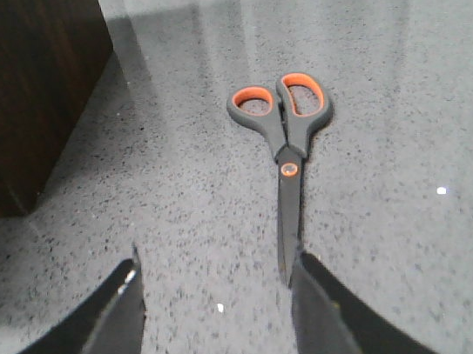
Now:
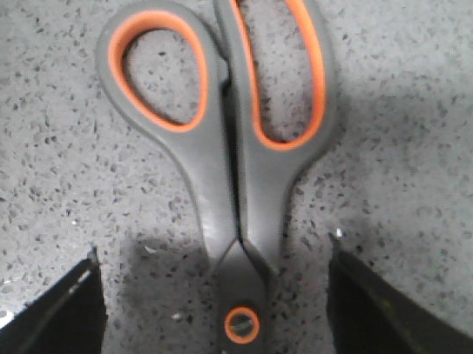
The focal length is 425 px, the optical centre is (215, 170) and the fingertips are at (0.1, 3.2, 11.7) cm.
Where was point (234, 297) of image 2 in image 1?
[285, 161]
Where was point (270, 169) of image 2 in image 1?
[300, 121]
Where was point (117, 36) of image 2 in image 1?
[235, 95]
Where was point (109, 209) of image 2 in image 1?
[228, 149]
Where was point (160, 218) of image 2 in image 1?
[251, 150]
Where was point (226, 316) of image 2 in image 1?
[281, 167]
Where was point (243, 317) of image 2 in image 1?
[289, 166]
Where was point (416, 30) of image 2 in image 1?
[367, 89]
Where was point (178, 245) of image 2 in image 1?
[259, 158]
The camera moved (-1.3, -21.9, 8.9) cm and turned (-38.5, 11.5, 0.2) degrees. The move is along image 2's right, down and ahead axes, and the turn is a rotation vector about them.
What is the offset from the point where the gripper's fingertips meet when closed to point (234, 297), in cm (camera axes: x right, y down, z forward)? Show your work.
In image 1: (285, 161)
Lens distortion: small
Corrected for the turn = (285, 161) rotated by (38.5, -11.5, -0.2) degrees = (203, -181)
Disparity in y = -181 - 297 = -478 px
Pixels from centre = -181 - 170 = -351 px
Depth = (focal length · move down - pixels from centre · move ahead) / disparity = (425 · (-21.9) - (-351) · 8.9) / (-478) = (-9307.5 - (-3123.9)) / (-478) = -6183.6 / (-478) = 12.9 cm
Right of the camera = (x - centre x) · depth / focal length = (234 - 215) · 12.9 / 425 = 0.6 cm
Down from the camera = (y - centre y) · depth / focal length = (297 - 170) · 12.9 / 425 = 3.9 cm
From the fingertips = (right, down, depth) - fingertips = (0.6, 3.9, 12.9) - (0.1, 3.2, 11.7) = (0.5, 0.7, 1.2) cm
Is that point where the fingertips would close? maybe
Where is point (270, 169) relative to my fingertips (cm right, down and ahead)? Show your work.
In image 1: (300, 121)
Lens distortion: small
Corrected for the turn = (300, 121) rotated by (38.5, -11.5, -0.2) degrees = (225, -251)
Disparity in y = -251 - 169 = -420 px
Pixels from centre = -251 - 170 = -421 px
Depth = (focal length · move down - pixels from centre · move ahead) / disparity = (425 · (-21.9) - (-421) · 8.9) / (-420) = (-9307.5 - (-3746.9)) / (-420) = -5560.6 / (-420) = 13.2 cm
Right of the camera = (x - centre x) · depth / focal length = (270 - 215) · 13.2 / 425 = 1.7 cm
Down from the camera = (y - centre y) · depth / focal length = (169 - 170) · 13.2 / 425 = 0.0 cm
From the fingertips = (right, down, depth) - fingertips = (1.7, 0.0, 13.2) - (0.1, 3.2, 11.7) = (1.6, -3.2, 1.5) cm
Is that point where the fingertips would close? no
